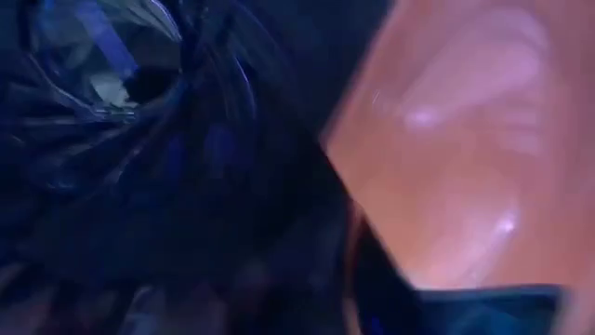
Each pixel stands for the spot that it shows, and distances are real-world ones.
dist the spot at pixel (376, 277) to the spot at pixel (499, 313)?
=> 3 cm
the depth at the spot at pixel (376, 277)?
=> 6 cm
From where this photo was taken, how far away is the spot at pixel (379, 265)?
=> 6 cm
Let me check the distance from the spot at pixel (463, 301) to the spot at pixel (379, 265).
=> 3 cm
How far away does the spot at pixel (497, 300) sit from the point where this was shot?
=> 4 cm
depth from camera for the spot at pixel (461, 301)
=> 4 cm
